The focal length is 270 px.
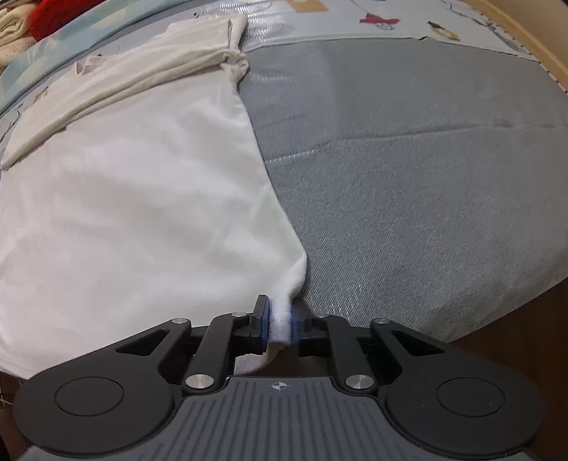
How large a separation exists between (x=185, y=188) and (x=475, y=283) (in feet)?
0.792

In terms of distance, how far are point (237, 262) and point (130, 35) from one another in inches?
24.14

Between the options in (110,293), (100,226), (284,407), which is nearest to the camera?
(284,407)

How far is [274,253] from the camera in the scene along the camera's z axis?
182 millimetres

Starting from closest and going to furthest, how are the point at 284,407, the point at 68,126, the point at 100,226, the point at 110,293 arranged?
the point at 284,407 < the point at 110,293 < the point at 100,226 < the point at 68,126

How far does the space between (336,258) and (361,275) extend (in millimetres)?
21

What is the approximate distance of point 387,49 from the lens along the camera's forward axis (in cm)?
29.7

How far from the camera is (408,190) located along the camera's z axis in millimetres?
202

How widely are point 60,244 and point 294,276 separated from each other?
23.5 cm

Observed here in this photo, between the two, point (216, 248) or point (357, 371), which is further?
point (216, 248)

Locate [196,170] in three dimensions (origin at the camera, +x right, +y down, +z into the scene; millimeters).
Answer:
(-73, -51, 217)

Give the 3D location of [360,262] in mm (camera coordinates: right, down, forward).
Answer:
(52, 22, 181)

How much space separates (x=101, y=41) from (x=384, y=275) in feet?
2.652

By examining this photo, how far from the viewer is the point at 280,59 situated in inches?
11.54

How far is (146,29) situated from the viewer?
0.422 meters

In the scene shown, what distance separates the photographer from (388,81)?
264 mm

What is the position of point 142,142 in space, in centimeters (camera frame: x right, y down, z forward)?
(-14.4, -9.1, 24.1)

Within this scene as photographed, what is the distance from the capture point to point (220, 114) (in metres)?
0.241

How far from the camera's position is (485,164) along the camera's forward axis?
209 millimetres

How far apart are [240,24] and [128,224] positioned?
333 millimetres

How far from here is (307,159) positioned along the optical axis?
0.221 meters

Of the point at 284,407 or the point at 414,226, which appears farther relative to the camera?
the point at 414,226

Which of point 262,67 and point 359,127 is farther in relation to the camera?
point 262,67
